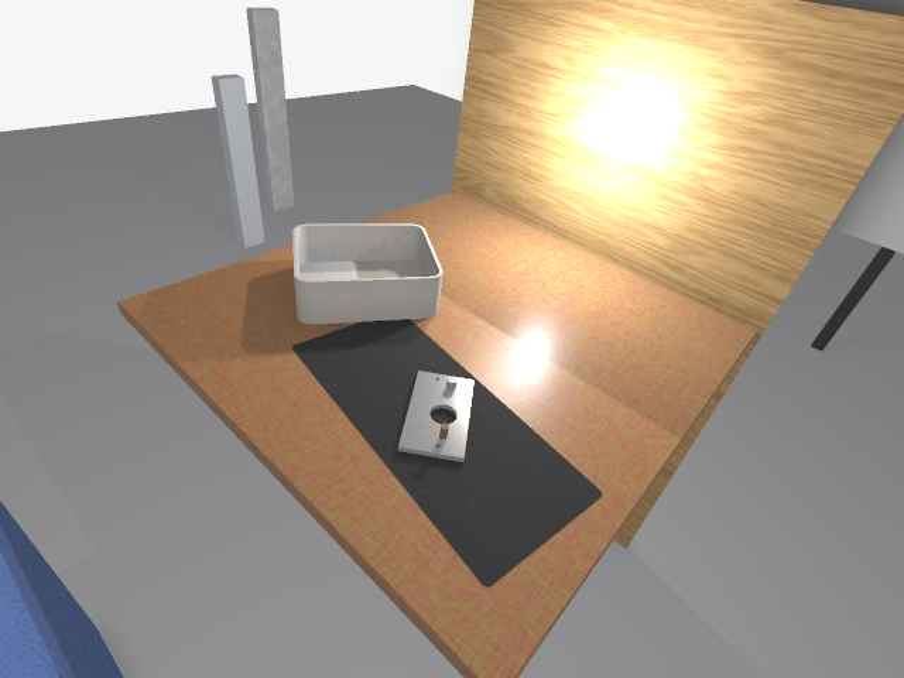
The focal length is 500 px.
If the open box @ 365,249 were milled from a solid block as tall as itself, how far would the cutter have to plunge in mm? 84
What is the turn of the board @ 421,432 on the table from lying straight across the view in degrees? 83
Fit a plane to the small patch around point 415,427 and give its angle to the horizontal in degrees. 0
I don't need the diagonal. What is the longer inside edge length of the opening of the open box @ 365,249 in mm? 252
